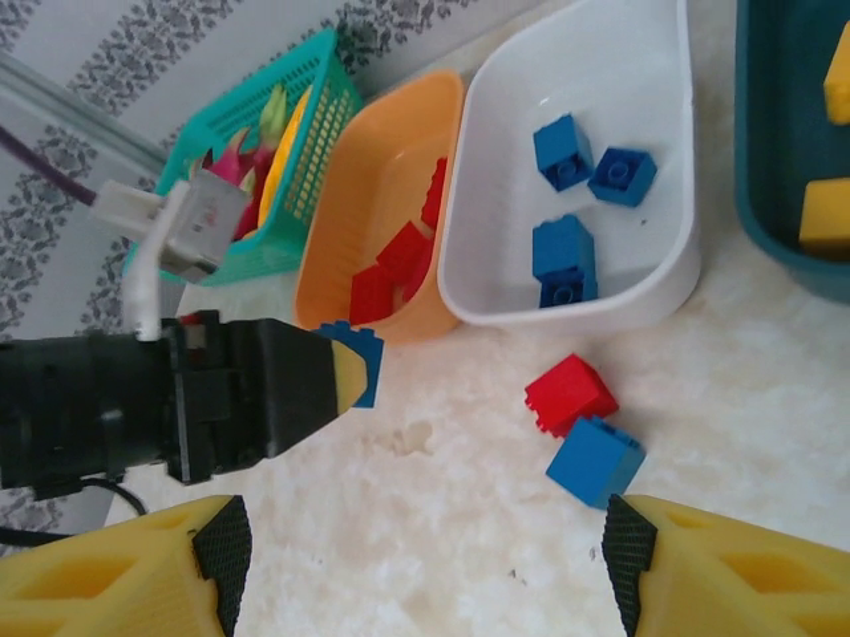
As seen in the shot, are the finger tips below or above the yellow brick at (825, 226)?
Below
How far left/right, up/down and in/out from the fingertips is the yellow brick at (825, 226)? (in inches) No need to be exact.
Right: 8 inches, up: 0 inches, forward: 7 inches
